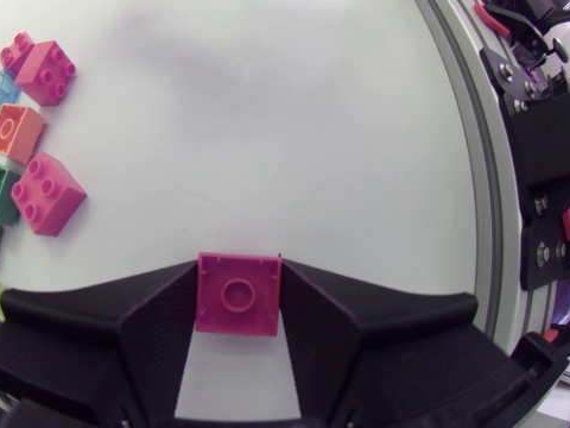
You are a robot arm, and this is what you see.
Can you measure the point at <360, 190> to the red duplo brick at <239, 291>? Answer: 0.080 meters
How much distance separates the camera from the red duplo brick at <239, 291>? Answer: 0.095 meters
Next, the distance between the point at <270, 237> and the point at <258, 115>. Answer: 0.062 meters
Depth of the point at <89, 255> from the viewer? Answer: 0.108 meters
Distance of the point at <279, 11> from the lens? Answer: 0.147 meters
Depth estimate for the point at <360, 190>, please. Answer: 0.136 meters
From the point at <89, 255>, how far is the point at <135, 132>? Answer: 0.069 meters
